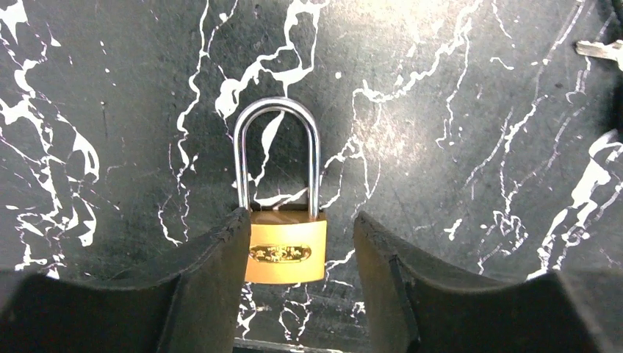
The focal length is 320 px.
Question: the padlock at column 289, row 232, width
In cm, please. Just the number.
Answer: 4.9

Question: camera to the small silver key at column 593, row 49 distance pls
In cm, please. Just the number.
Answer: 15.5

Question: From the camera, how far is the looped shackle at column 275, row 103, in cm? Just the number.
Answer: 16.5

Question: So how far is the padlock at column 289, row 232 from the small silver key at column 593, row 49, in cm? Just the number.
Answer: 18.2

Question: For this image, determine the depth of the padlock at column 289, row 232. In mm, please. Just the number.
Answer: 186

